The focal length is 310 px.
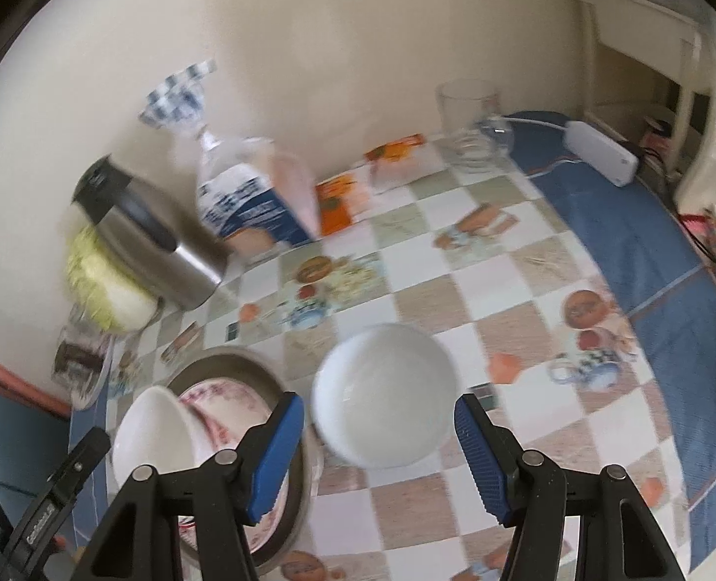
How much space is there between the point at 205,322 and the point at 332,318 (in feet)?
0.70

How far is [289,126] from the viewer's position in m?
0.41

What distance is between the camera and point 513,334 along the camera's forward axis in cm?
25.1

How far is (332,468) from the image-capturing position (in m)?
0.24

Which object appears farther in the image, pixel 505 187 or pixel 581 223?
pixel 505 187

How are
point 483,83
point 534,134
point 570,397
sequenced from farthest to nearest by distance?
point 534,134
point 483,83
point 570,397

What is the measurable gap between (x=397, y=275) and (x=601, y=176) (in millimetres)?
331

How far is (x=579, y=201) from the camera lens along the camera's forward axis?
29.2cm

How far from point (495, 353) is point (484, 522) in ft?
0.49

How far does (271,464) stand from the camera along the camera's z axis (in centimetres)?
7.5

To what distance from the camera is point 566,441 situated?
0.601 ft

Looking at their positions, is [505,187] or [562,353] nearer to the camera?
[562,353]

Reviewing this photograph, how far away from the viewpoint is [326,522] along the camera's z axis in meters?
0.22

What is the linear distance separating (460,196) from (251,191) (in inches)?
10.02

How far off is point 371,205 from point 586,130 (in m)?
0.34

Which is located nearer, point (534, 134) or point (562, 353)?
point (562, 353)

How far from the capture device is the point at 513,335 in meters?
0.25

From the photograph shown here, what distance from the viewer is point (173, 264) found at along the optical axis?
0.38 metres

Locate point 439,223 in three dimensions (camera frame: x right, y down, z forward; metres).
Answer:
(0.096, -0.081, 0.348)

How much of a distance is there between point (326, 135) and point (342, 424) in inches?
16.18

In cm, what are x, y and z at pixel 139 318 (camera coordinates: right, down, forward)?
(-38.8, 3.9, 43.6)

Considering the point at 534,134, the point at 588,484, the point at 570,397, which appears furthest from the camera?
the point at 534,134

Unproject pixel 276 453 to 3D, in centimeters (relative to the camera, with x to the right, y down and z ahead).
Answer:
(-2.5, 4.9, 8.0)
